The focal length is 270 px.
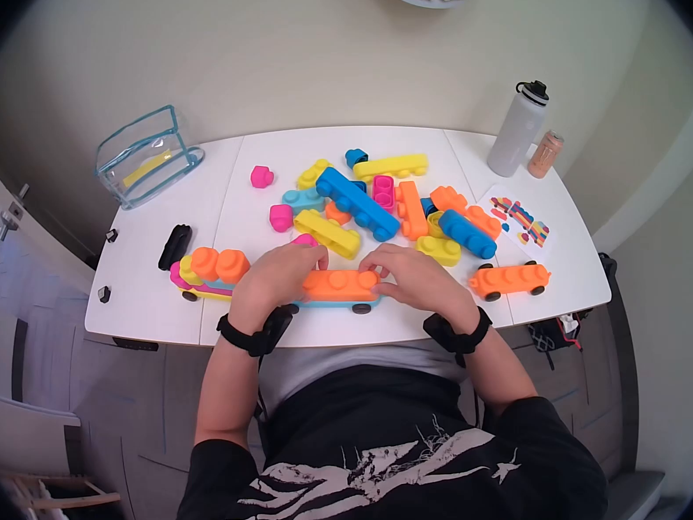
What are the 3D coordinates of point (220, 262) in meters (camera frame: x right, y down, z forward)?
(-0.180, 0.003, 0.356)

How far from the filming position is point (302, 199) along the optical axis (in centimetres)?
53.9

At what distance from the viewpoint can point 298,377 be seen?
45.3 centimetres

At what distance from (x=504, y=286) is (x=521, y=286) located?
44mm

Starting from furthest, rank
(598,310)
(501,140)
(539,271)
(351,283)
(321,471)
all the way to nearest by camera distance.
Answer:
(598,310) > (501,140) > (539,271) > (351,283) > (321,471)

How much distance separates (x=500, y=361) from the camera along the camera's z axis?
1.043 ft

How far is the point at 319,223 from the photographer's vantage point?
0.50m

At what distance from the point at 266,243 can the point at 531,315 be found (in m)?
0.56

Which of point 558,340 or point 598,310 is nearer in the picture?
point 558,340

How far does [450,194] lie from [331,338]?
35.4cm

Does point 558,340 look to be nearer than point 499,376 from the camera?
No

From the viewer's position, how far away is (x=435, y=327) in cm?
37.7

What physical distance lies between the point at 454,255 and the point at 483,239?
6.5 cm

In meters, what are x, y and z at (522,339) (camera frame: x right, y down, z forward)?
(0.902, 0.404, 1.126)

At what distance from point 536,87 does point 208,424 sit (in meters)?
0.90

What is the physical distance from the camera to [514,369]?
31.7 centimetres

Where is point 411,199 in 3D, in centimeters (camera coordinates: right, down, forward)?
(13.0, -12.2, 52.4)

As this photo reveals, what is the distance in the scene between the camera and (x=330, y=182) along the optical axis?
47.0 cm

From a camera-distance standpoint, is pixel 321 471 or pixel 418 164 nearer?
pixel 321 471

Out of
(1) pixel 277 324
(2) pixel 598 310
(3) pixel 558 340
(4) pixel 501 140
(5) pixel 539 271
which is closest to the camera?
(1) pixel 277 324

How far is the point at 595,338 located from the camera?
1040 mm

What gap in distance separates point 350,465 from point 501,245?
520 mm

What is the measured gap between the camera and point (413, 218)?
504 millimetres
